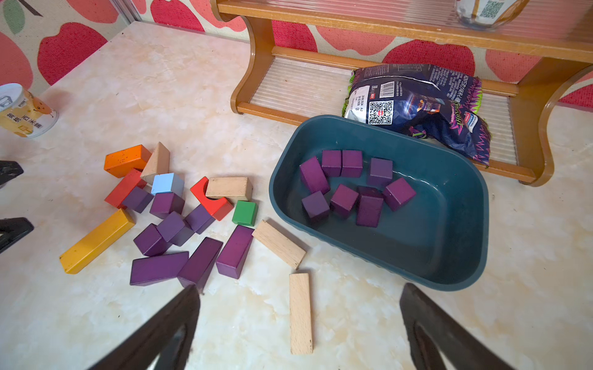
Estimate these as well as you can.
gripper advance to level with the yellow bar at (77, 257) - 5.7 inches.
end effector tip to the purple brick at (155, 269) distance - 10.5 inches.
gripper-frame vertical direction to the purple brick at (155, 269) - Down.
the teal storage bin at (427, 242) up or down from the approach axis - Down.
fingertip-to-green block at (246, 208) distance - 8.8 inches.
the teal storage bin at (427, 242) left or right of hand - Right.
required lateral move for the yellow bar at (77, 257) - Left.
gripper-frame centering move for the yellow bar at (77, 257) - 12.1 inches to the left, 5.2 inches down.
